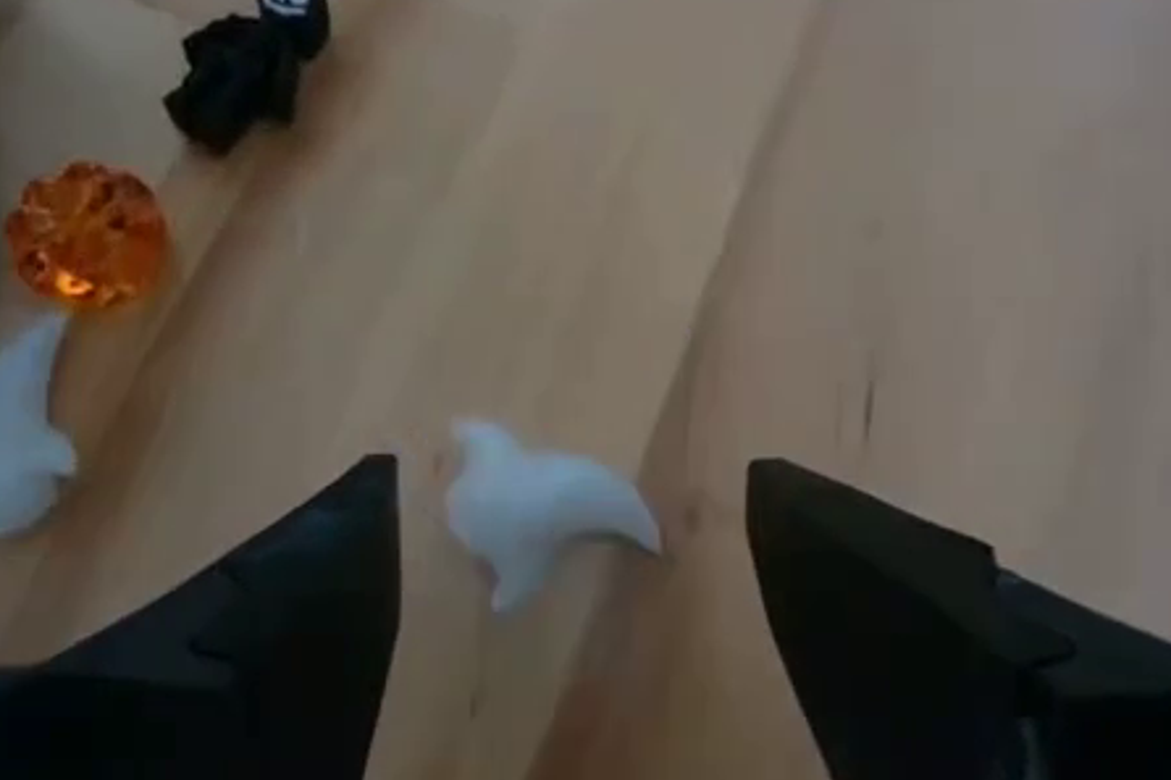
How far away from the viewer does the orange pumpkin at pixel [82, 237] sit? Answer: Approximately 13.2 cm.
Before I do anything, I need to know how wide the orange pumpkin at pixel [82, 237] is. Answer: Approximately 2.3 cm.
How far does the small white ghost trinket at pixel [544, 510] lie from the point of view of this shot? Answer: Approximately 12.9 cm.
